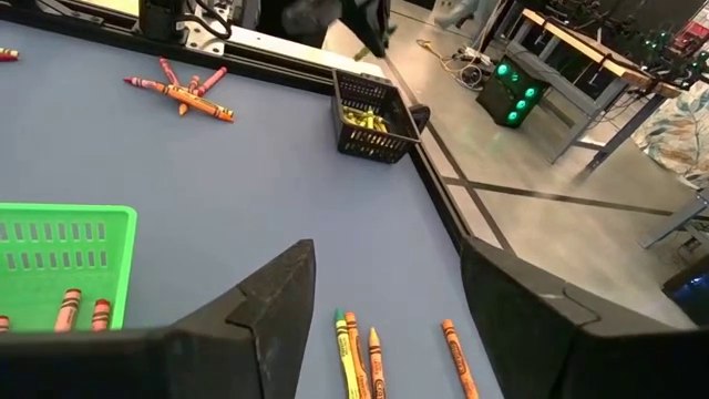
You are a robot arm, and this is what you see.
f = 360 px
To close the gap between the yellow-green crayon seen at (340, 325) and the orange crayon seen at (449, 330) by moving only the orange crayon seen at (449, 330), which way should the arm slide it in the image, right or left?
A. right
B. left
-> B
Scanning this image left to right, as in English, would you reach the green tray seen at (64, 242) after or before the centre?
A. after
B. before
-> B
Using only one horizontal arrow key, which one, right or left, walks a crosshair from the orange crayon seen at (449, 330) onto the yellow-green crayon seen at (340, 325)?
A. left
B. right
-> A
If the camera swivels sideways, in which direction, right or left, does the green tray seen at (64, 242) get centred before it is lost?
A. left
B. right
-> A
